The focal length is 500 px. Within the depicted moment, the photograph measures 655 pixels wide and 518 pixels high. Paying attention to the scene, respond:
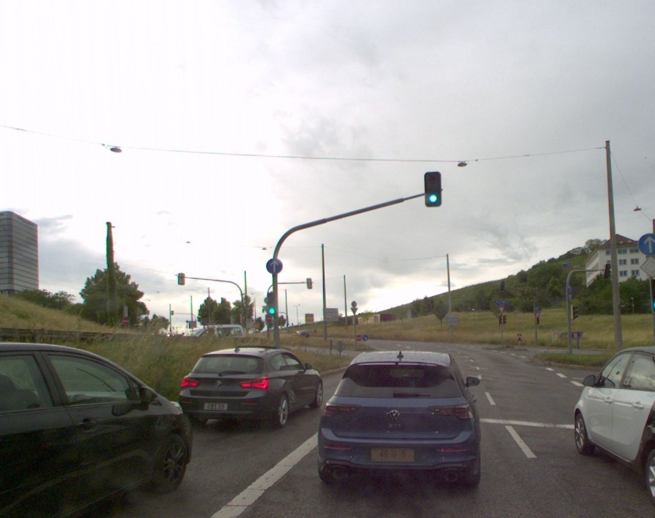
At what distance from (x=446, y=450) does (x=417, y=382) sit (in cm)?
73

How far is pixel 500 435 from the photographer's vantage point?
24.7 feet

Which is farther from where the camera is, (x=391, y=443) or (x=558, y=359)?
(x=558, y=359)

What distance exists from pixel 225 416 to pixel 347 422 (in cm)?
417

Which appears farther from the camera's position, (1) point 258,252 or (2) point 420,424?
(1) point 258,252

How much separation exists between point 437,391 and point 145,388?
2872 millimetres

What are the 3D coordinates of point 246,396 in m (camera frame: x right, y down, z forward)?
(-1.29, 2.26, 8.26)

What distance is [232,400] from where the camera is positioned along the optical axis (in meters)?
8.33

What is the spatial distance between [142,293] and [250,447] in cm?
7646

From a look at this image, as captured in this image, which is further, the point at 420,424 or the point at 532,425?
the point at 532,425

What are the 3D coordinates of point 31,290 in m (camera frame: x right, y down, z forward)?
(-38.89, 4.72, 73.43)

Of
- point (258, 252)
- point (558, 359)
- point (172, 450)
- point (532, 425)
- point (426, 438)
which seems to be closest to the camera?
point (426, 438)

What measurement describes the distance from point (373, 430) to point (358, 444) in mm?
203

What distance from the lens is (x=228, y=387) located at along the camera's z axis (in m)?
8.44

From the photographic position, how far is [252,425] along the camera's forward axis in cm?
865

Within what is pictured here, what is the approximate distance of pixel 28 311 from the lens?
3849cm

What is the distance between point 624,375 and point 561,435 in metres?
2.93

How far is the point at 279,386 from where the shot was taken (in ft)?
28.3

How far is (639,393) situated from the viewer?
454 centimetres

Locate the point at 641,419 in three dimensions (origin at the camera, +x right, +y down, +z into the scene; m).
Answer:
(3.11, 1.53, 4.34)

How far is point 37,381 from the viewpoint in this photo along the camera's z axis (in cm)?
383

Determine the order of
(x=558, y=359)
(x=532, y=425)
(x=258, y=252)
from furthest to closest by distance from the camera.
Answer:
1. (x=558, y=359)
2. (x=258, y=252)
3. (x=532, y=425)

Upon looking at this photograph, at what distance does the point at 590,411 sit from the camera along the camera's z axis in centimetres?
586
